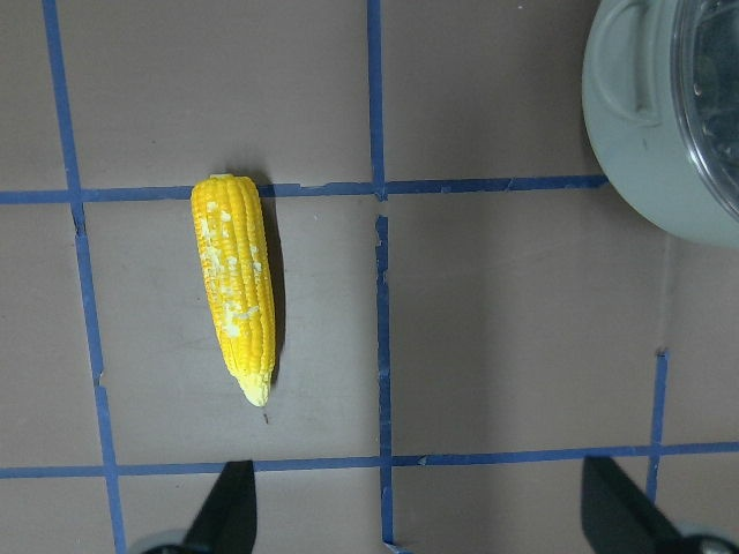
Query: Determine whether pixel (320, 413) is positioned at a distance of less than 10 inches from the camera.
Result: No
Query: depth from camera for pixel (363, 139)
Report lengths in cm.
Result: Approximately 41.7 centimeters
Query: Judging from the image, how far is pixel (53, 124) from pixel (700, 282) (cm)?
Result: Approximately 53.4 centimeters
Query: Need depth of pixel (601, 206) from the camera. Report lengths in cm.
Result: Approximately 43.2 centimeters
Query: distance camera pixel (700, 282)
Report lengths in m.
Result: Approximately 0.446 meters
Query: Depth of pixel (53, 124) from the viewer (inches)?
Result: Approximately 16.1 inches
